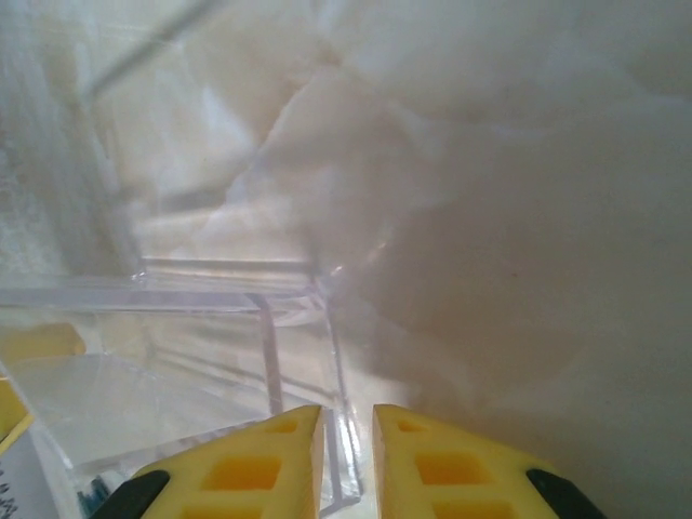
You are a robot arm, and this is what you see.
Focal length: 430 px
**Question:** Which is the more faraway one, point 356,394 or point 507,78? Tell me briefly.
**Answer:** Comparing point 507,78 and point 356,394, the more distant object is point 356,394.

**Question:** Say how far point 507,78 is from point 143,42. (Unit: cm) Tell me briefly.
**Answer:** distance from point 507,78 to point 143,42 is roughly 11.3 centimetres

**Question:** Between point 253,92 and point 532,81, what's closest to the camera? Tell me briefly.
**Answer:** Of point 253,92 and point 532,81, the one in front from the camera's view is point 532,81.

**Question:** What's the distance from my viewpoint to point 529,105? (Unit: cm) Tell me briefly.
**Answer:** The distance from the camera to point 529,105 is 6.3 centimetres.

**Question:** I need to know which of point 143,42 and point 425,116 is farther from the camera. Tell me briefly.
**Answer:** Of point 143,42 and point 425,116, the one farther from the camera is point 143,42.

